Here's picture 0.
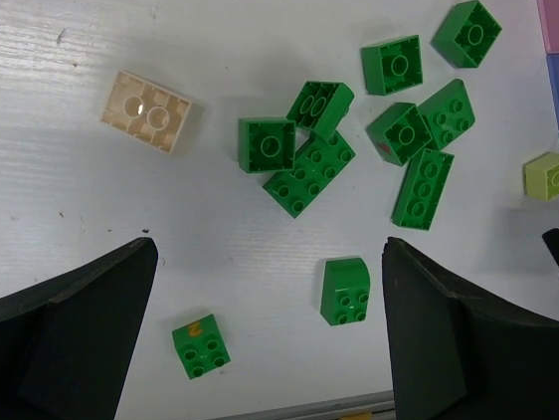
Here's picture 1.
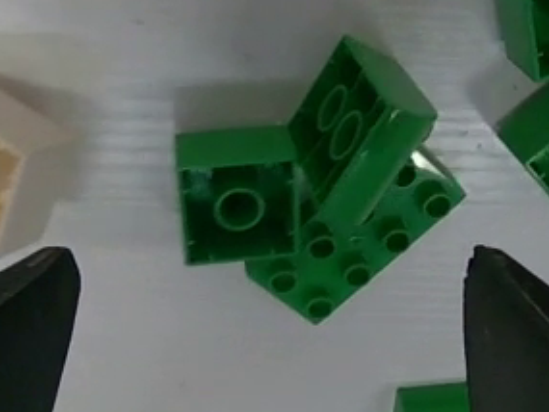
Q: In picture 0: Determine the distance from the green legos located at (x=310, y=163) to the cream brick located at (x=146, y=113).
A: Around 111 mm.
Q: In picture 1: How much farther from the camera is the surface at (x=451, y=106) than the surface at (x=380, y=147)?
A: Just about 49 mm.
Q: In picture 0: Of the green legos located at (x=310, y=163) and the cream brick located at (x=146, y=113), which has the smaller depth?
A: The cream brick is nearer.
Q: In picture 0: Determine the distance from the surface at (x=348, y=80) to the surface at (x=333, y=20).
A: Roughly 39 mm in a straight line.
